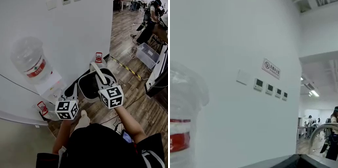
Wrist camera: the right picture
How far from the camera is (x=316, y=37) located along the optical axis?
1.321 meters

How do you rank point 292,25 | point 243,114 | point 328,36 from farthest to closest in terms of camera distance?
1. point 292,25
2. point 328,36
3. point 243,114

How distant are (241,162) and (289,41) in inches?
57.18

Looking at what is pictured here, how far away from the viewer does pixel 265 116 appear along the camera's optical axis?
84.0 centimetres

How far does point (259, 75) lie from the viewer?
0.869m

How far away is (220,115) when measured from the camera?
61.6cm

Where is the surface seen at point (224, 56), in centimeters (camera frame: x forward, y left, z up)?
(69.3, 19.5, 17.8)

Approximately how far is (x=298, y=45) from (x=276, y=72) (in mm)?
805

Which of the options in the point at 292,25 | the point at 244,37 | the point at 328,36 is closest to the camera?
the point at 244,37

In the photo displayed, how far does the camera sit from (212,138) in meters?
0.552

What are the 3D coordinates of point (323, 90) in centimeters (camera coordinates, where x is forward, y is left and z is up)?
(360.8, -301.4, -15.5)

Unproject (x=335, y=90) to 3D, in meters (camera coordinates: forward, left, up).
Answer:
(3.284, -3.497, -0.107)

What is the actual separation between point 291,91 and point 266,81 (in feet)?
1.458

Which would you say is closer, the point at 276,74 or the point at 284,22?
the point at 276,74

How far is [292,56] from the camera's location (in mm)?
1290

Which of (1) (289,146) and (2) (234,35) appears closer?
(2) (234,35)

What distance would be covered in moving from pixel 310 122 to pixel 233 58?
406.4 cm

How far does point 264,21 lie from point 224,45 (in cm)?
54.7

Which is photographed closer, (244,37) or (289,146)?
(244,37)

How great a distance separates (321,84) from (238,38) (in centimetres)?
421.7

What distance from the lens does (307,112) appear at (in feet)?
13.380

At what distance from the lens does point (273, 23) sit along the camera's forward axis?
1082 millimetres

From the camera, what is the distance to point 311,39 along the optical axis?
1.384m
